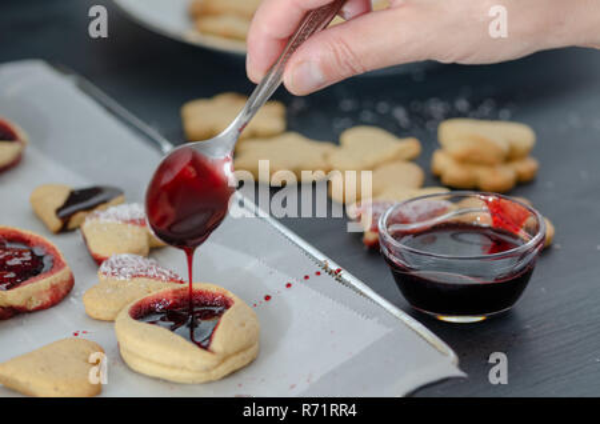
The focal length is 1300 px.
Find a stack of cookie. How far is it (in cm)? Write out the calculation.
Location: (484, 155)
Edge pixels: (434, 154), (536, 160)
Span in the image = √((536 - 434)² + (160 - 154)²) = 102 px
Physical span ≈ 5.5 cm
Depth = focal length · physical span / span in the image = 1300 · 5.5 / 102 = 70.1 cm
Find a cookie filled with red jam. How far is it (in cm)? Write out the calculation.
Location: (188, 334)
Edge pixels: (118, 336), (259, 332)
Span in the image = √((259 - 118)² + (336 - 332)²) = 141 px
Physical span ≈ 5.8 cm
Depth = focal length · physical span / span in the image = 1300 · 5.8 / 141 = 53.5 cm
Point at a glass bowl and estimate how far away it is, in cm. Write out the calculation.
Location: (462, 252)
Edge pixels: (382, 251), (539, 252)
Span in the image = √((539 - 382)² + (252 - 251)²) = 157 px
Physical span ≈ 7.0 cm
Depth = focal length · physical span / span in the image = 1300 · 7.0 / 157 = 58.0 cm
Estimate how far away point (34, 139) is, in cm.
75.2
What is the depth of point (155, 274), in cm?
59.7
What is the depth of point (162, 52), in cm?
92.4
